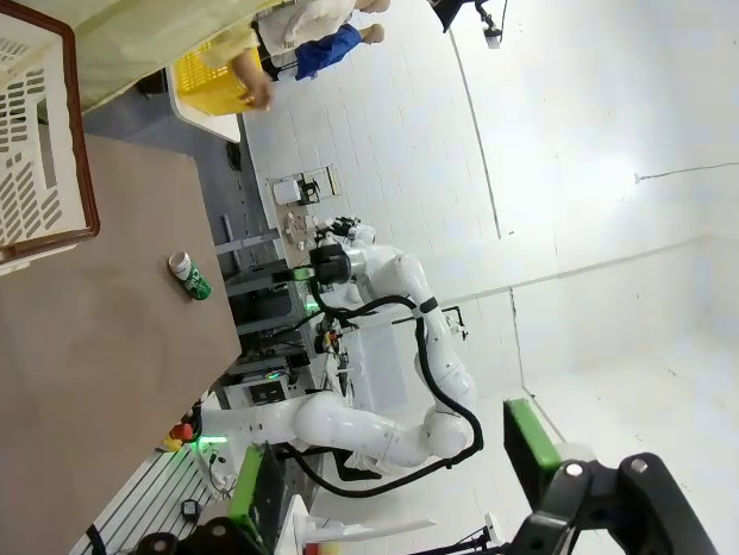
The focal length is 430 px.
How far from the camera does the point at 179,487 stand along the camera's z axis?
34.94 inches

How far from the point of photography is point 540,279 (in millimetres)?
4378

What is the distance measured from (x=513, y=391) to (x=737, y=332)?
2.876 meters

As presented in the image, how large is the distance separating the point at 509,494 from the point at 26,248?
3658 mm

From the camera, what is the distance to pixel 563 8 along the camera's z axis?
3785 millimetres

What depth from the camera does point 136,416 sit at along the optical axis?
25.94 inches

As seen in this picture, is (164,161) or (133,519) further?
(164,161)

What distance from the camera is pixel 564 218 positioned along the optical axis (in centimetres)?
423.3

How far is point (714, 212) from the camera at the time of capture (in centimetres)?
377.9

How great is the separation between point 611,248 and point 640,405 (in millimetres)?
1735

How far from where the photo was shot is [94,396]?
1.848 ft

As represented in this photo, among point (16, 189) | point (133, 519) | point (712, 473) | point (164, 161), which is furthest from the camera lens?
point (712, 473)

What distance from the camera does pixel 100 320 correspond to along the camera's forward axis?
24.67 inches

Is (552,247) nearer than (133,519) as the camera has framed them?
No

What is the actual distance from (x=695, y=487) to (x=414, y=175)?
3.842 metres

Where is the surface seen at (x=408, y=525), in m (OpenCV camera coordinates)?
(0.128, 0.810, 1.247)

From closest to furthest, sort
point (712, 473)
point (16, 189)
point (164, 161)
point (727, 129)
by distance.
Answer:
point (16, 189)
point (164, 161)
point (712, 473)
point (727, 129)

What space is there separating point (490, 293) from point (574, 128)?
6.603 ft

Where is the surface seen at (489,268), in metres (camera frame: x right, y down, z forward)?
(1.258, -0.096, 4.404)

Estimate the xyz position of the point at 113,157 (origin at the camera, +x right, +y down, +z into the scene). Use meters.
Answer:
(-0.511, -0.241, 0.736)

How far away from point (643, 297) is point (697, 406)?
156.7cm

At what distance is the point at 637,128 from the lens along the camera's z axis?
12.937 ft

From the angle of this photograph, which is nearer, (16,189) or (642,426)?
(16,189)
